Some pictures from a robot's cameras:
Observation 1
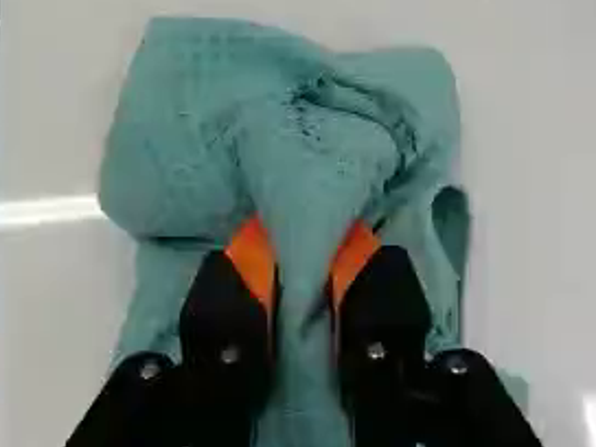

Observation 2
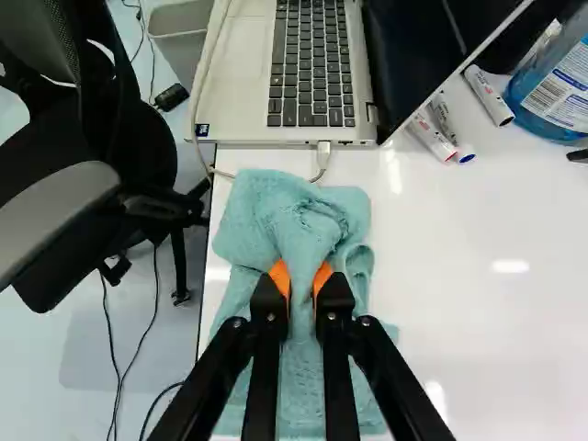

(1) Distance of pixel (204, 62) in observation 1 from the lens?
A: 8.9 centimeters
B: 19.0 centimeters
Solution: B: 19.0 centimeters
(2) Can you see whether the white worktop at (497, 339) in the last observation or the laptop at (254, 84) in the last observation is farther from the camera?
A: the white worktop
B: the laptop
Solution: B: the laptop
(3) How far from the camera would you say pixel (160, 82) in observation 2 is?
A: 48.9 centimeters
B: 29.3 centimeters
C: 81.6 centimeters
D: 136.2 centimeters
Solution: D: 136.2 centimeters
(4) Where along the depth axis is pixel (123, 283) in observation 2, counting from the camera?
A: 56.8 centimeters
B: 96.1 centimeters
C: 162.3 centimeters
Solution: B: 96.1 centimeters
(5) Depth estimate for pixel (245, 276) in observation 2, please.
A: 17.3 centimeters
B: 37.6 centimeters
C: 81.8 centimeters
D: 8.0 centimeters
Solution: A: 17.3 centimeters
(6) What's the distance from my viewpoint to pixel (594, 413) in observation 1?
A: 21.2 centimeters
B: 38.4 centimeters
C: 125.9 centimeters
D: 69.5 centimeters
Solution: A: 21.2 centimeters
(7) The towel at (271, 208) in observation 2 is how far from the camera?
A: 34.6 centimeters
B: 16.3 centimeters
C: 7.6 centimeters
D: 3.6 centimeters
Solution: B: 16.3 centimeters
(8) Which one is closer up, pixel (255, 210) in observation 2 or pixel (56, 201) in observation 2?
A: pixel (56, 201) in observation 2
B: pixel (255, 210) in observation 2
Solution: B: pixel (255, 210) in observation 2
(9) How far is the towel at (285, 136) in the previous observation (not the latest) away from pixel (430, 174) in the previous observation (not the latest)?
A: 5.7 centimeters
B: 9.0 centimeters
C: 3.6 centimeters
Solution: A: 5.7 centimeters
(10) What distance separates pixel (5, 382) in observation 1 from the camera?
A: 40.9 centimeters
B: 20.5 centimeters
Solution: B: 20.5 centimeters
